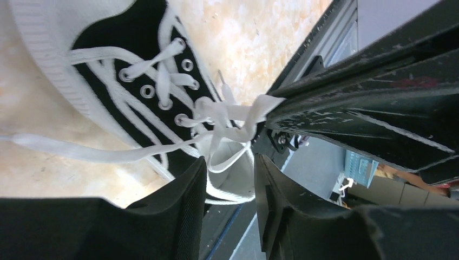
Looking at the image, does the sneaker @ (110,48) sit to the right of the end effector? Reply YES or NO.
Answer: NO
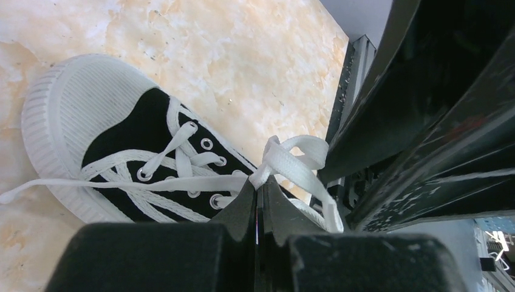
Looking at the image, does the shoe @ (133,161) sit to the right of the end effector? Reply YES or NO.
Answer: NO
